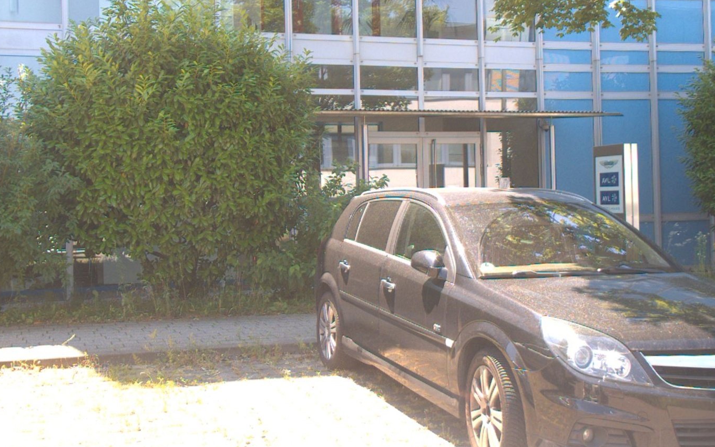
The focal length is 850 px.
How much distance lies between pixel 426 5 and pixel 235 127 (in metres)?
9.27

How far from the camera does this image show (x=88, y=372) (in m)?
7.02

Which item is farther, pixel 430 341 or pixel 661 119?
pixel 661 119

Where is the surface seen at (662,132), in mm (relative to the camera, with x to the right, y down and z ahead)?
(5876, -1671, 16523)

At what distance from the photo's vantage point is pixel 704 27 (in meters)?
16.7

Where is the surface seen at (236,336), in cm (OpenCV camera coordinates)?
(-117, 103, 822)

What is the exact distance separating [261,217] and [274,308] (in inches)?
40.7

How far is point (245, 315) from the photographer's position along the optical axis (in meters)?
9.65

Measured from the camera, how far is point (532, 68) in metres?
15.7

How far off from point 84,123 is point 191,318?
2.36 m

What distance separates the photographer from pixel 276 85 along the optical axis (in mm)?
10579

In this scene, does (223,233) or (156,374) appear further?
(223,233)

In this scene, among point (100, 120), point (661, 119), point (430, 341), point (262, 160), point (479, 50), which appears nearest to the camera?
point (430, 341)

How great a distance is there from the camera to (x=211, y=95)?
31.0 ft

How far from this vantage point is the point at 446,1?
1974cm

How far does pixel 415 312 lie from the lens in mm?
5519

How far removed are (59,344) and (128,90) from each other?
9.34ft

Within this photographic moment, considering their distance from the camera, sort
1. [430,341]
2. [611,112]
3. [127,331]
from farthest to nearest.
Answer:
[611,112], [127,331], [430,341]

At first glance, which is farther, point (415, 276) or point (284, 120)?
point (284, 120)

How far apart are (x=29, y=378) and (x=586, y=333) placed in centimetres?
465

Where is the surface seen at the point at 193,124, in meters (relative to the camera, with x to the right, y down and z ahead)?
(-1.82, -1.04, 9.30)

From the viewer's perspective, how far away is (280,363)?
7.51m

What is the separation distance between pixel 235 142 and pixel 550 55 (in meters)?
8.25
